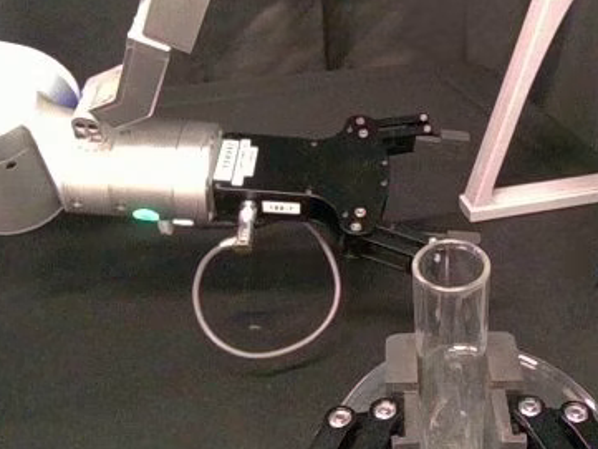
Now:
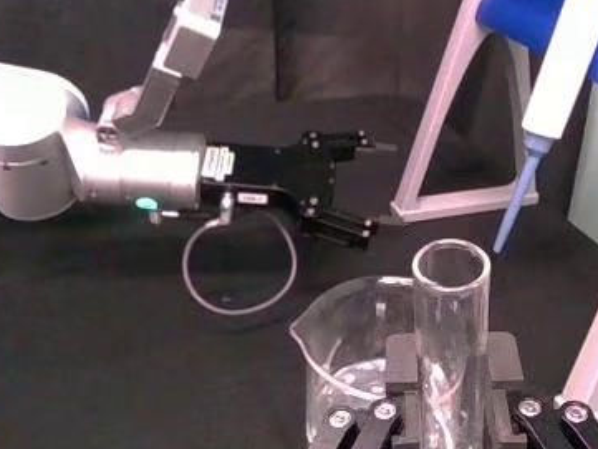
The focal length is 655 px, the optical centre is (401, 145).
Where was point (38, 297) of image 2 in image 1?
[31, 322]
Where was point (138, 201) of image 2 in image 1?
[134, 212]
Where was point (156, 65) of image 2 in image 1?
[134, 35]
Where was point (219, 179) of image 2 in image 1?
[237, 184]
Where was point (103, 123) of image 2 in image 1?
[80, 113]
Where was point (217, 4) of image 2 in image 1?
out of view
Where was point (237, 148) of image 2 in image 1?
[262, 141]
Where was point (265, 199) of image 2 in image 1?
[298, 209]
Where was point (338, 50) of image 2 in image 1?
[396, 10]
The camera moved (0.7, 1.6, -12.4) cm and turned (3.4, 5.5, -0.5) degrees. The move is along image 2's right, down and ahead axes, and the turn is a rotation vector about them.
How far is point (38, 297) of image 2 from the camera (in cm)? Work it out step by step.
In image 1: (31, 322)
Lens distortion: small
Without the rotation = (31, 322) rotated by (-3.4, -5.5, 0.5) degrees = (-67, 373)
Parallax in x = -67 - 38 = -105 px
Pixels from centre = -67 - 401 = -468 px
Depth = (focal length * move right - pixels from centre * move ahead) / parallax = (655 * 0.7 - (-468) * (-12.4)) / (-105) = (458.5 - 5803.2) / (-105) = -5344.7 / (-105) = 50.9 cm
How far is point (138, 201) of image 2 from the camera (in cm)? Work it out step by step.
In image 1: (134, 212)
Lens distortion: small
Without the rotation = (134, 212) rotated by (-3.4, -5.5, 0.5) degrees = (54, 253)
Parallax in x = 54 - 138 = -84 px
Pixels from centre = 54 - 401 = -347 px
Depth = (focal length * move right - pixels from centre * move ahead) / parallax = (655 * 0.7 - (-347) * (-12.4)) / (-84) = (458.5 - 4302.8) / (-84) = -3844.3 / (-84) = 45.8 cm
